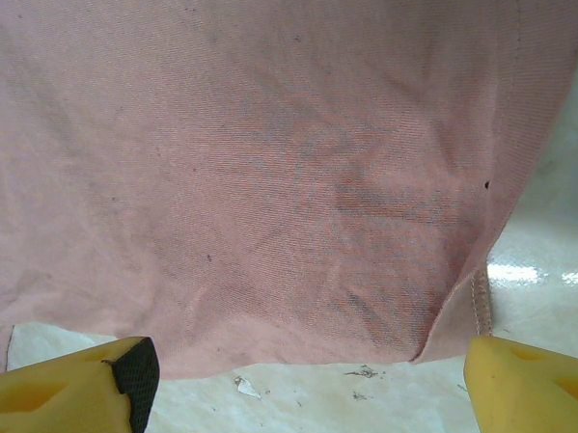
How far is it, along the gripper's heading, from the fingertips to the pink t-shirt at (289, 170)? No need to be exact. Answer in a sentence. Projected onto the approach axis, the distance from the fingertips to the pink t-shirt at (289, 170) comes to 0.07m.
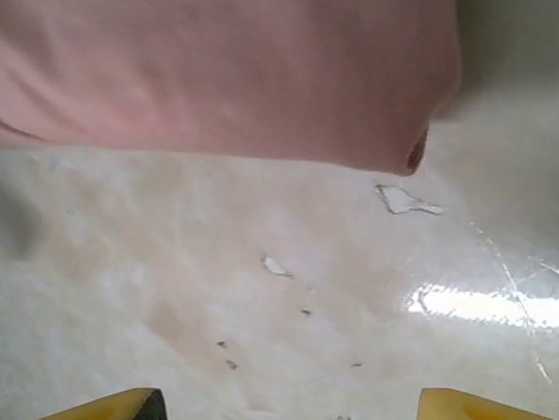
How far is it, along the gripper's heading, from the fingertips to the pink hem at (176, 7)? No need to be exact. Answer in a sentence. Projected onto the approach axis, the distance from the fingertips to the pink hem at (176, 7) comes to 0.06m.
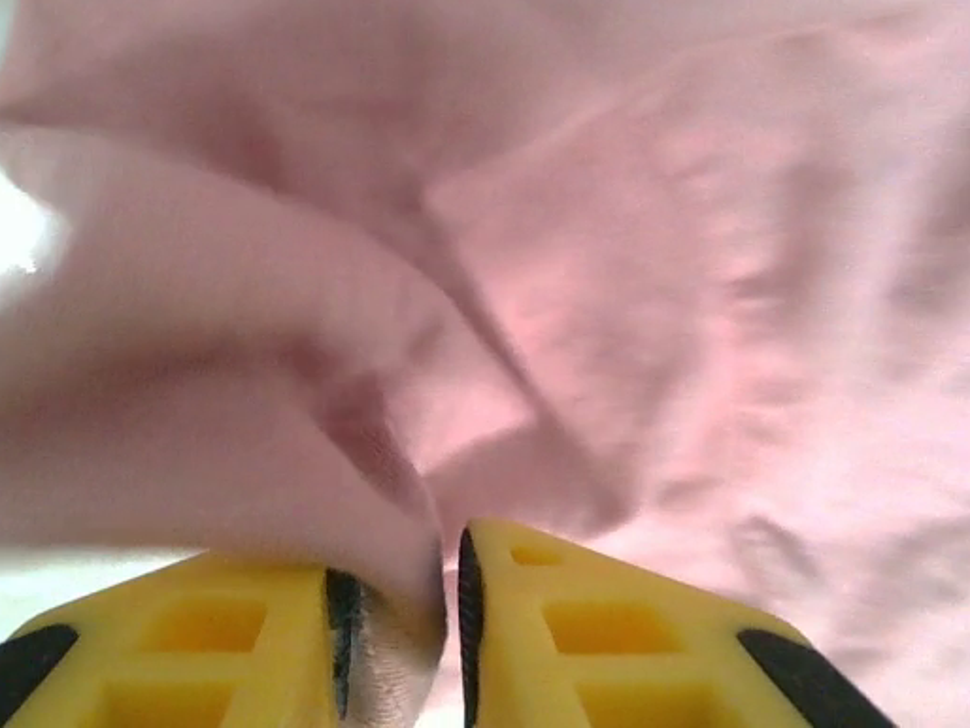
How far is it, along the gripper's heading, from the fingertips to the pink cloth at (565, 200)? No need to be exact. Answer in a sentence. Projected onto the approach axis, the distance from the fingertips to the pink cloth at (565, 200) comes to 0.06m.
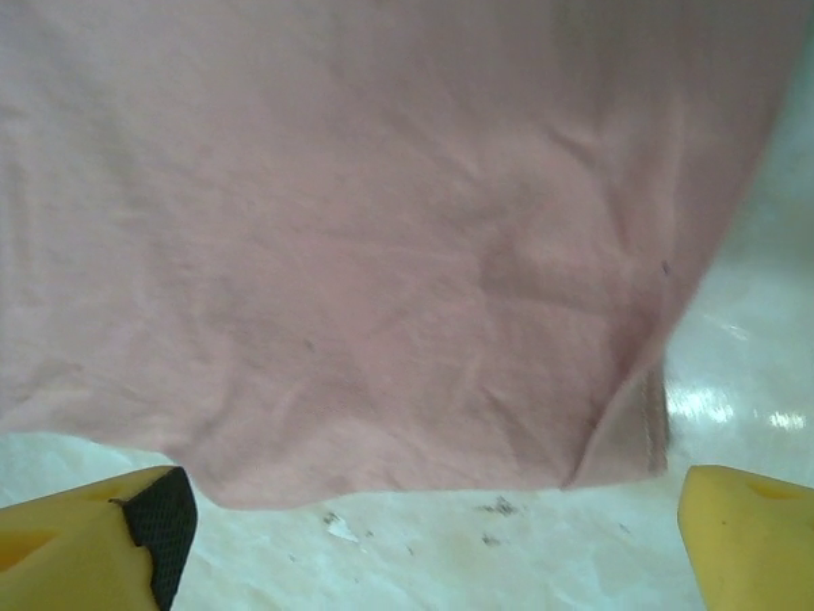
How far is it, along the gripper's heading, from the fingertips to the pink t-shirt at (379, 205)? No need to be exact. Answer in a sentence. Projected onto the approach axis, the distance from the fingertips to the pink t-shirt at (379, 205) comes to 0.09m.
